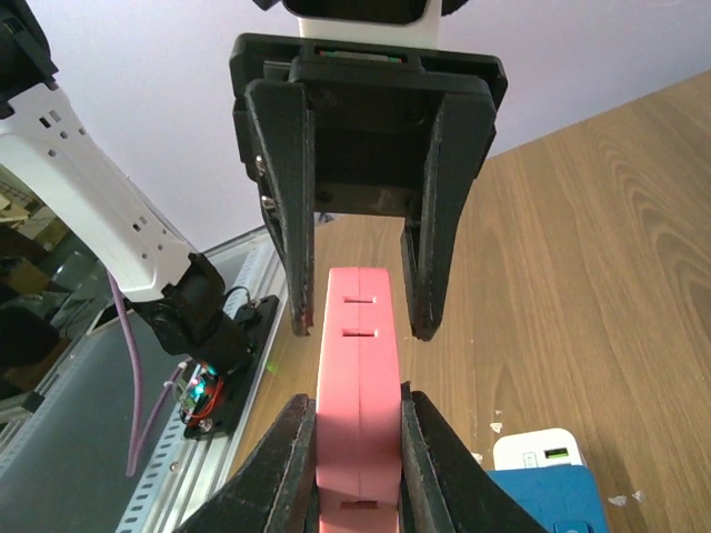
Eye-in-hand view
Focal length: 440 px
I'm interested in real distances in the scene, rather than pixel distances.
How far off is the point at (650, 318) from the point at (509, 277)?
About 0.123 metres
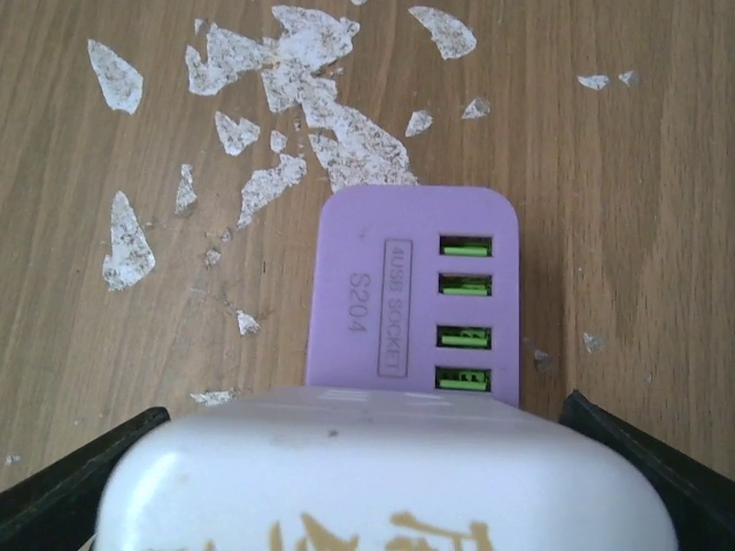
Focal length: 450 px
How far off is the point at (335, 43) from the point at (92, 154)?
About 0.095 metres
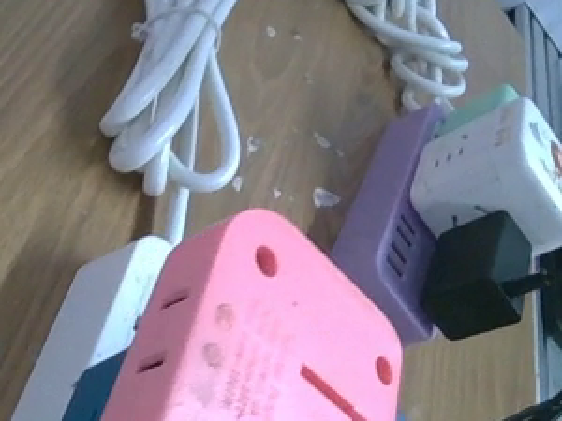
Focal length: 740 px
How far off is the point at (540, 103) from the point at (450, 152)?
About 0.393 metres
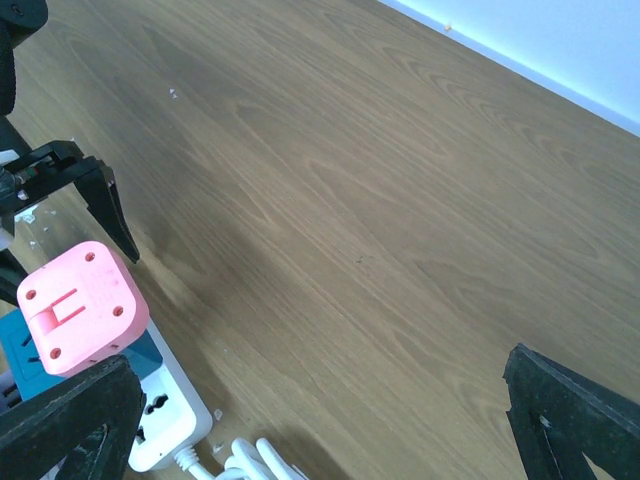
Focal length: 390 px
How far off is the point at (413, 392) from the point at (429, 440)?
About 0.032 metres
